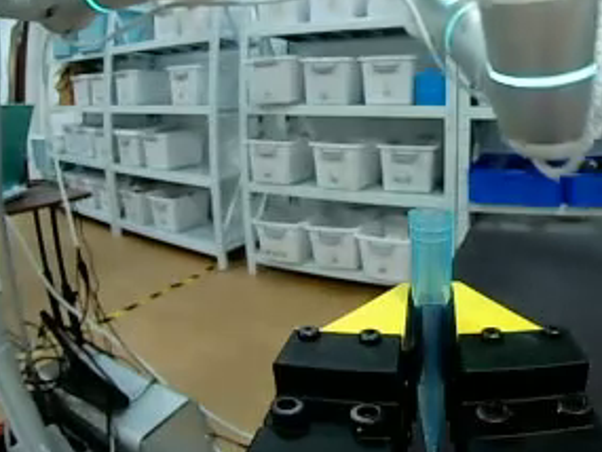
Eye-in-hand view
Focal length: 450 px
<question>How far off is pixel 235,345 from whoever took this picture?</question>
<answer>around 1.88 m</answer>
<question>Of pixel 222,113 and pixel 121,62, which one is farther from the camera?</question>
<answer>pixel 121,62</answer>
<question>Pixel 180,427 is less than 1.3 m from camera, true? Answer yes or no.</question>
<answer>yes</answer>
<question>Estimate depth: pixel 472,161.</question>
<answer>around 2.06 m</answer>
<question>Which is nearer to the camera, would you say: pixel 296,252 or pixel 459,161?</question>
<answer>pixel 459,161</answer>
